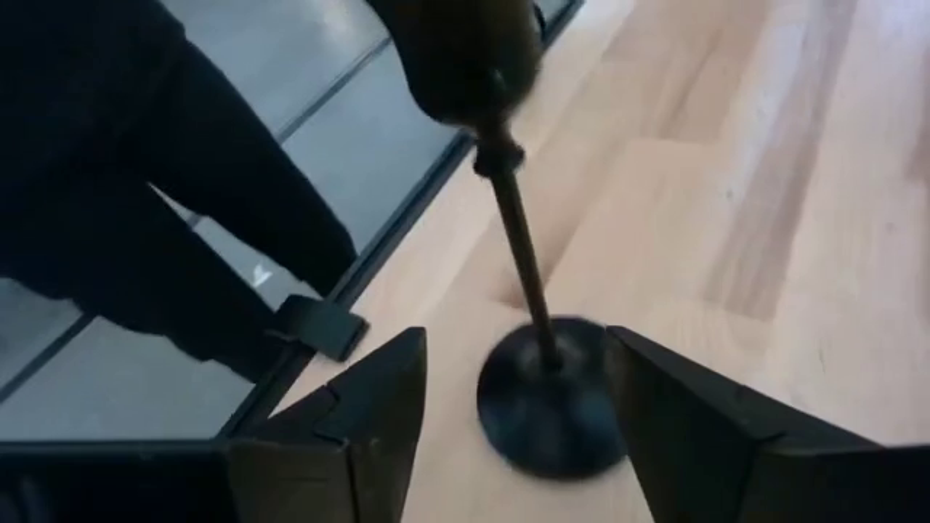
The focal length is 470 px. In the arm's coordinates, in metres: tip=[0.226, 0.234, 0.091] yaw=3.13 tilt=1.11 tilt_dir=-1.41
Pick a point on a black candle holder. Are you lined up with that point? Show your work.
Black candle holder: at (545, 400)
Spot straight below the gripper: (578, 474)
Error right in the picture: about -0.008 m
Error up in the picture: about 0.027 m
Picture right, in the arm's axes = (cos(yaw), sin(yaw)) = (cos(3.13), sin(3.13)) = (-1.000, 0.012)
Picture up, in the arm's axes = (-sin(yaw), cos(yaw)) = (-0.012, -1.000)
Move = error right * picture right + error up * picture up = -0.008 * (-1.000, 0.012) + 0.027 * (-0.012, -1.000) = (0.008, -0.027) m
New position = tip + move = (0.226, 0.234) + (0.008, -0.027) = (0.234, 0.207) m
Distance to move = sqrt(0.008^2 + (-0.027)^2) = 0.028 m
Lined up (within 0.02 m)? 0.028 >= 0.02, so no
